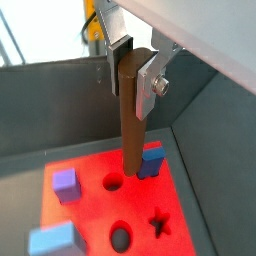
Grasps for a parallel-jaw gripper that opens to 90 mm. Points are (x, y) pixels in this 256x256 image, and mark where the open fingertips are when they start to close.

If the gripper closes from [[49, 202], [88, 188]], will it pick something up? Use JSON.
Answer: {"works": true}

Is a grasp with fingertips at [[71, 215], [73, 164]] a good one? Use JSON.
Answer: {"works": true}

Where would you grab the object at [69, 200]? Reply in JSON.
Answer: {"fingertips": [[55, 206], [81, 174]]}

